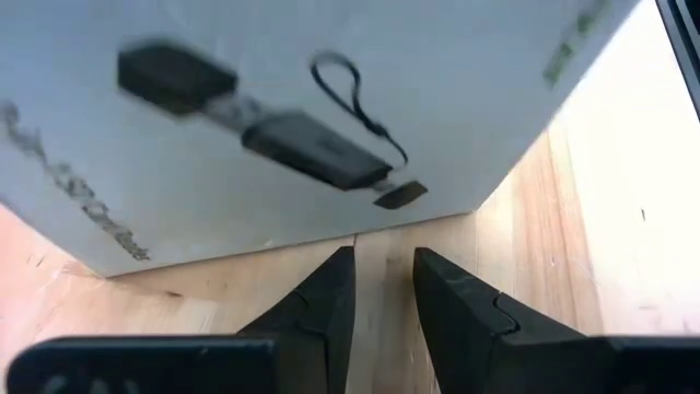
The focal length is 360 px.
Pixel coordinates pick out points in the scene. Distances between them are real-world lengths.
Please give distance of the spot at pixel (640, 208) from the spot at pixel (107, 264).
About 178 millimetres apart.
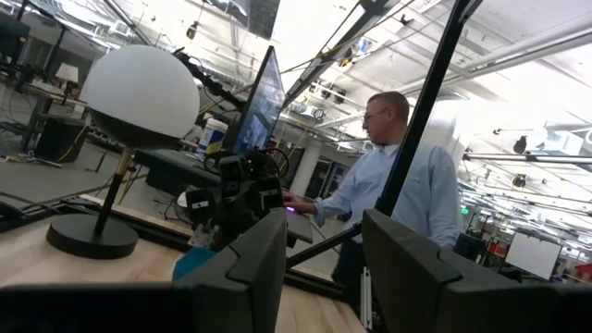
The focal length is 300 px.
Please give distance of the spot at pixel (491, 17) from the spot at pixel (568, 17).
About 511 millimetres apart.
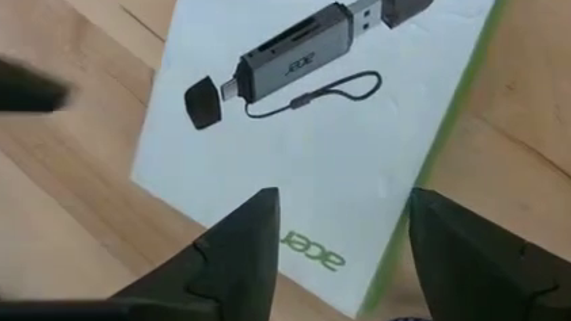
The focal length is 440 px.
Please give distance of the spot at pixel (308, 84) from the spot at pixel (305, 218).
About 38 millimetres apart.
